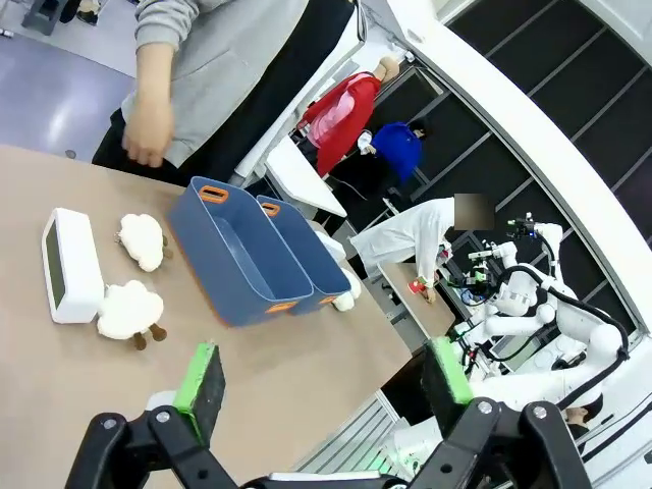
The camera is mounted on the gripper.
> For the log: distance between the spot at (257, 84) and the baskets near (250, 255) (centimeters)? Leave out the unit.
38.5
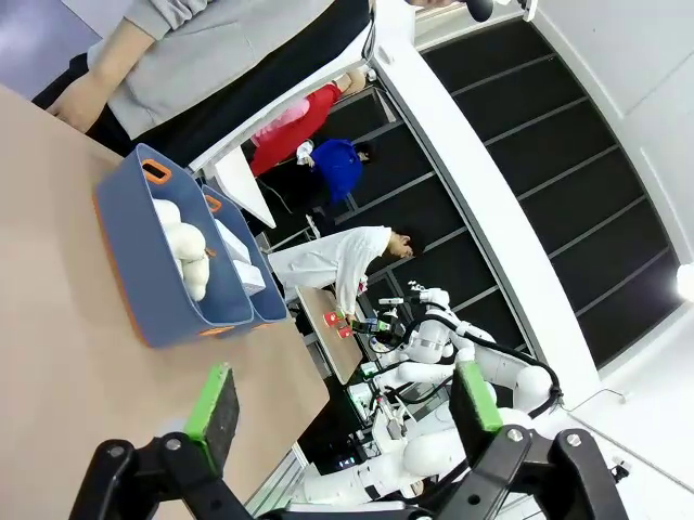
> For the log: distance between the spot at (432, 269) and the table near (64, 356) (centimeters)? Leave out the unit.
423.9
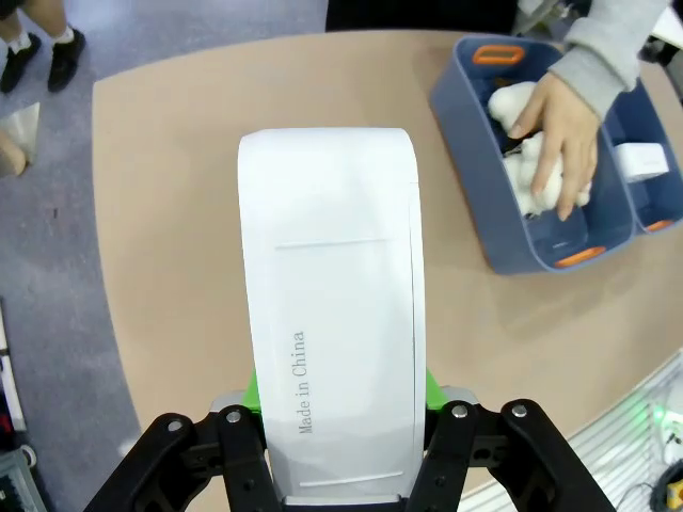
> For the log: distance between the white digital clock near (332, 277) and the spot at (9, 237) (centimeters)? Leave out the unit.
163.7
